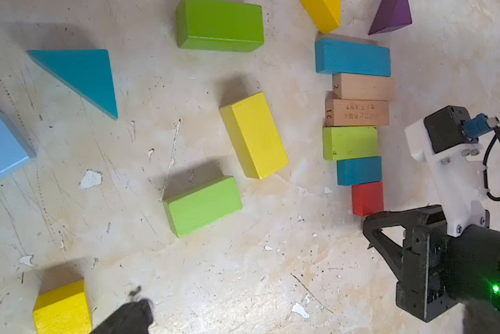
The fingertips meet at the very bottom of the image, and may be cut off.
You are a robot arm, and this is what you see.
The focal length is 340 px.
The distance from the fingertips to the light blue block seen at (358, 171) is 24.5 centimetres.
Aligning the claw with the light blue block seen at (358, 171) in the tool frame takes 5.9 centimetres right and 9.4 centimetres down.
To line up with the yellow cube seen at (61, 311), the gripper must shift left.
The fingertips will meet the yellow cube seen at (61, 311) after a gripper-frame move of 13.8 centimetres left, 8.6 centimetres down and 6.8 centimetres forward.
